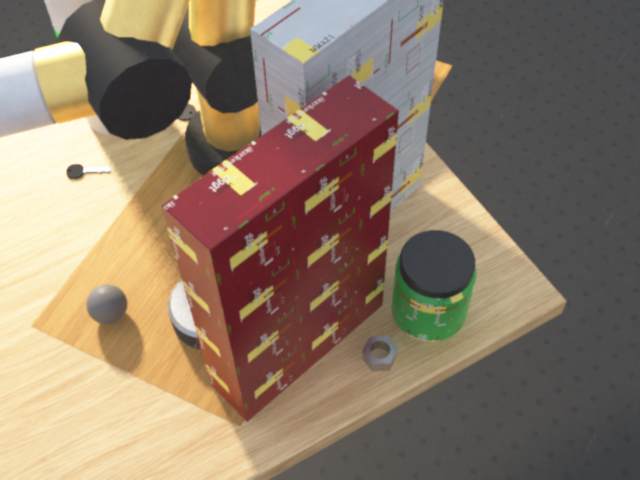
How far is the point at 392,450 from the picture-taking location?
159.4cm

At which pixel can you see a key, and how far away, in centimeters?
(81, 170), 103.2 centimeters

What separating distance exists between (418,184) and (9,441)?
52.8 centimetres

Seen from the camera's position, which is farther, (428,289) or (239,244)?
(428,289)

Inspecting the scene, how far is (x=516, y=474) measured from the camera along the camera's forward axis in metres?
1.563

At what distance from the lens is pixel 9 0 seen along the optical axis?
93.24 inches

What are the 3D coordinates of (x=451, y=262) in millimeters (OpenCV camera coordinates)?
(129, 22, 829)

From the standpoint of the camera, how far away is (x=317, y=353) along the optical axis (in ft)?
2.839

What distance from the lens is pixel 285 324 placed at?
0.764m

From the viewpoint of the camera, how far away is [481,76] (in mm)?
2164

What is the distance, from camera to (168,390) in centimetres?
86.4

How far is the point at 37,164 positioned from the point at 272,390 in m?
0.438

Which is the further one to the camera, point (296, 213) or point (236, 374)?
point (236, 374)

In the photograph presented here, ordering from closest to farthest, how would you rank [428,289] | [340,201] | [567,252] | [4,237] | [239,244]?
[239,244], [340,201], [428,289], [4,237], [567,252]

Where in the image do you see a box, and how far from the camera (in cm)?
[288, 243], 67.3 cm

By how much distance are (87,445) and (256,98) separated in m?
0.405

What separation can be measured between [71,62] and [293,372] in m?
0.363

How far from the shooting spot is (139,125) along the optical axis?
0.757m

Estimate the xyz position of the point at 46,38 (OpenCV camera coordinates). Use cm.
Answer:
(-73.6, -54.2, 227.5)
